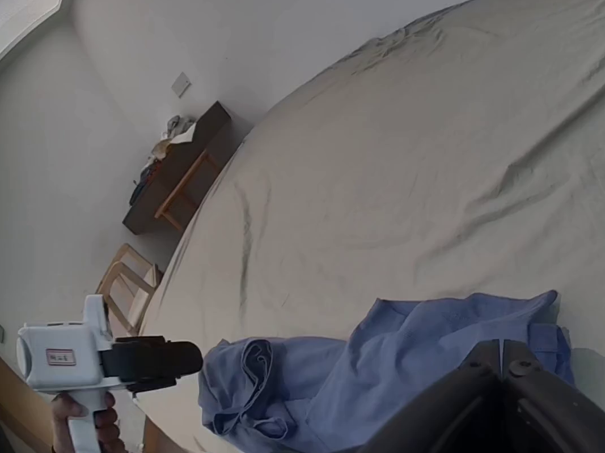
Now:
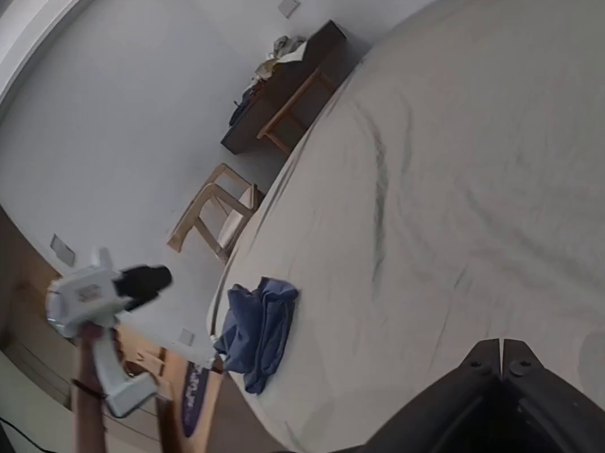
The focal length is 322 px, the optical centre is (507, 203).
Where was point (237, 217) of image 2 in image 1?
[143, 295]
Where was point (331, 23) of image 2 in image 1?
[218, 104]
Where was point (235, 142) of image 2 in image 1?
[135, 222]
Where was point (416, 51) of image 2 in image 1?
[282, 134]
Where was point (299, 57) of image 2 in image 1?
[189, 138]
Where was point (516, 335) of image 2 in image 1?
[311, 331]
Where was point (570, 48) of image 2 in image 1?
[376, 128]
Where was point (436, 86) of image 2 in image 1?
[289, 167]
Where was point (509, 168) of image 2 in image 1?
[320, 225]
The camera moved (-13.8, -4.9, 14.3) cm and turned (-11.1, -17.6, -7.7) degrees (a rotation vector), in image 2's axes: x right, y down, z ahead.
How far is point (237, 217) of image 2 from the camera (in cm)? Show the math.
Match in image 1: (143, 295)
Lens distortion: too large to triangulate
Depth ≈ 121.9 cm
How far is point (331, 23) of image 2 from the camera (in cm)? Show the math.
Match in image 1: (218, 104)
Lens distortion: too large to triangulate
Depth ≈ 139.3 cm
